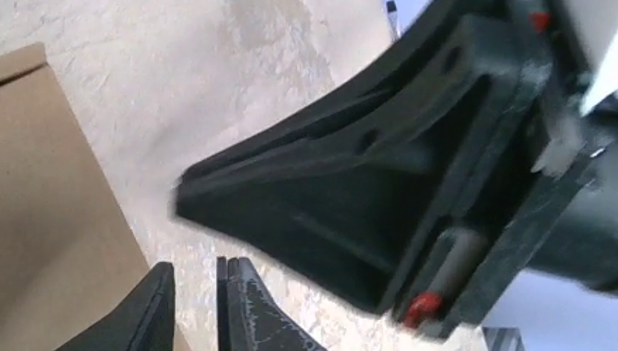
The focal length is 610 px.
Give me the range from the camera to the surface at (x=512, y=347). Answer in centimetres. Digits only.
63.3

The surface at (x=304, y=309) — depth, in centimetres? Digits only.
34.0

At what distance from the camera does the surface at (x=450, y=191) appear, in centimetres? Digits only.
16.0

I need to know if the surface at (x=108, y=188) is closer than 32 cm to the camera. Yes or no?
yes

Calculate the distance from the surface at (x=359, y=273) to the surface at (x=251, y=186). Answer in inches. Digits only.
1.8

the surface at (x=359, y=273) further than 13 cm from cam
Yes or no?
yes

